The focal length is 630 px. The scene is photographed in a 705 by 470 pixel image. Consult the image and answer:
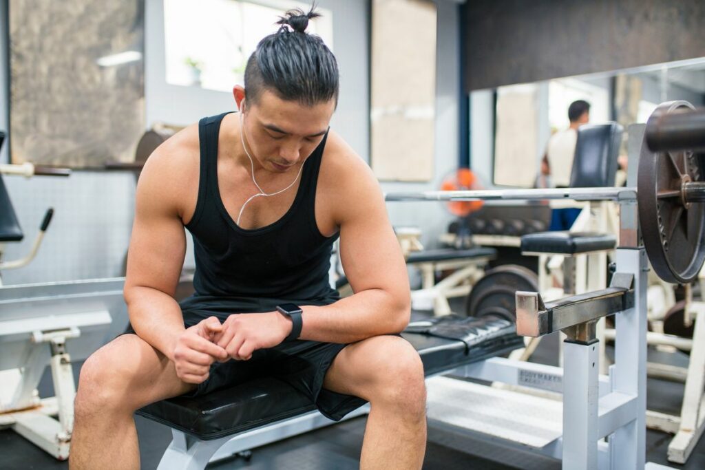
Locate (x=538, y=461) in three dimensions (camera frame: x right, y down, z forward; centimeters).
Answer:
(62, 76, 211)

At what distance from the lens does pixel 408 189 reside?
637 centimetres

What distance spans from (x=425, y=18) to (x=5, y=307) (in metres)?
5.20

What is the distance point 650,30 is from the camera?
5746 millimetres

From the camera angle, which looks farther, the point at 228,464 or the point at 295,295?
the point at 228,464

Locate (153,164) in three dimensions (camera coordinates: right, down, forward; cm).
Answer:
(-43, -15, 136)

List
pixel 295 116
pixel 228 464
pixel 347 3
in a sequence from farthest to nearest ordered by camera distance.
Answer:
pixel 347 3 → pixel 228 464 → pixel 295 116

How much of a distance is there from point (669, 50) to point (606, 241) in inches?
149

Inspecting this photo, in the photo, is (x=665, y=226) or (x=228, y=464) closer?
(x=665, y=226)

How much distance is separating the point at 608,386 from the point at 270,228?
1.20 metres

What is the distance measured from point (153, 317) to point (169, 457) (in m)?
0.31

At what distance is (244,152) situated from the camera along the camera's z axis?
4.66ft

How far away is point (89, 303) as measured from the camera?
2297 millimetres

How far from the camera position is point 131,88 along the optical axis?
4172 mm

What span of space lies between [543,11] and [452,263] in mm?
3196

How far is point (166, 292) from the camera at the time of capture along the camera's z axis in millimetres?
1382

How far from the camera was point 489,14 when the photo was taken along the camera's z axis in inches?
269

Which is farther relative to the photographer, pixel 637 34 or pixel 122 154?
pixel 637 34

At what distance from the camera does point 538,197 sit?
5.93 feet

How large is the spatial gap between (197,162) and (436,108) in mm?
5600

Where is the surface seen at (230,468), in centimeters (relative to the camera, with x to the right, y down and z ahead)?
(-40, 76, 205)

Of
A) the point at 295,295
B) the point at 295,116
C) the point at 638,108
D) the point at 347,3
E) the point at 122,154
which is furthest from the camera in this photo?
the point at 638,108

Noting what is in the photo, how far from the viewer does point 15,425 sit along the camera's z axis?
2400mm
